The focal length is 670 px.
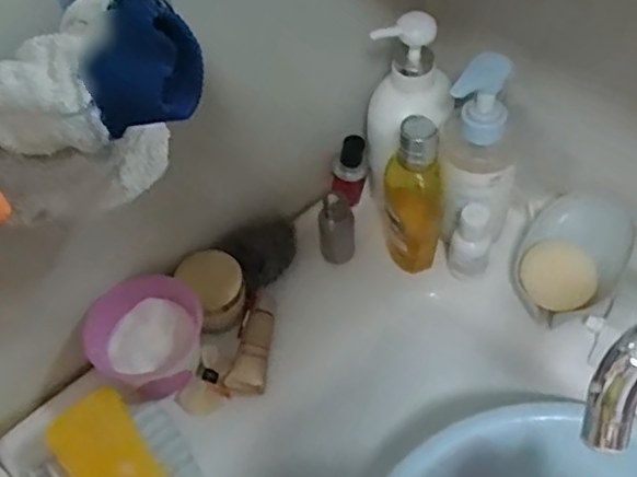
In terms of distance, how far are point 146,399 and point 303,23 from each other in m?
0.335

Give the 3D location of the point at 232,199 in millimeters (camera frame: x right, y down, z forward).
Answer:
(-77, -35, 600)

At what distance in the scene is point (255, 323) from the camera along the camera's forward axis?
0.578 meters

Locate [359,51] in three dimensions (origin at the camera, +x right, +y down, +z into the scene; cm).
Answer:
(3.7, -16.8, 60.5)

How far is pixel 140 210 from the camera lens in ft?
1.743

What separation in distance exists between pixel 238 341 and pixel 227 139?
17.3 cm

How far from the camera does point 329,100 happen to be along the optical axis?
0.613 m

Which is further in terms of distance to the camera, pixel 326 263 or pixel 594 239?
pixel 326 263

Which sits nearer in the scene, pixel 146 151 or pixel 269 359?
pixel 146 151

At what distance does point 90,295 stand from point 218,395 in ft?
0.428

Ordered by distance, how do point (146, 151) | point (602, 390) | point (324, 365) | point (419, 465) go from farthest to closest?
1. point (324, 365)
2. point (419, 465)
3. point (146, 151)
4. point (602, 390)

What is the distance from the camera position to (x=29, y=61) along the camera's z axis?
308 millimetres

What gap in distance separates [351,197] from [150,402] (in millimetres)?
263

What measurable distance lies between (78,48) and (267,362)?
32.2 centimetres

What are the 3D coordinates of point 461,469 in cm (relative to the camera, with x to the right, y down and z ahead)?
(11.2, 18.2, 52.7)

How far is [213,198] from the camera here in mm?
587

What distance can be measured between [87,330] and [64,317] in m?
0.022

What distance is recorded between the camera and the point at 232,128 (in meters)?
0.575

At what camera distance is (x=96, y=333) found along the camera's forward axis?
536 millimetres

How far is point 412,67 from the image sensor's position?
537 mm

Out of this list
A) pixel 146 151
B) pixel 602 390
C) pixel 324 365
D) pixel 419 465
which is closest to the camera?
pixel 602 390

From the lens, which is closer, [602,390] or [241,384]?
[602,390]

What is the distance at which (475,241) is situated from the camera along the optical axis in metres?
0.563
